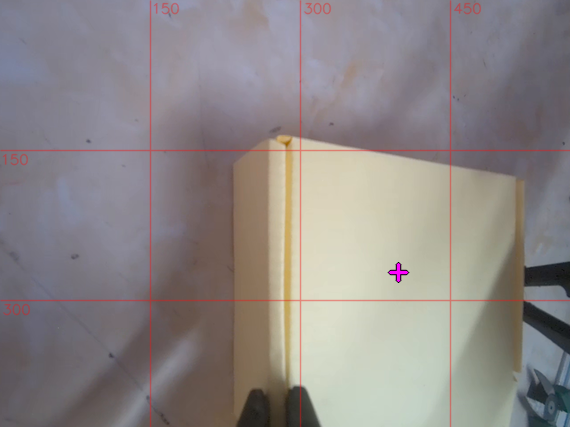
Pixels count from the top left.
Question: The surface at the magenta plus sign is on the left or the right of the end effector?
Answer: Right.

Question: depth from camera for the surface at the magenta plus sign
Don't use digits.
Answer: Twelve centimetres.

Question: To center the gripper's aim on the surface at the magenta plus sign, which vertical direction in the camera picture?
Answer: Up.

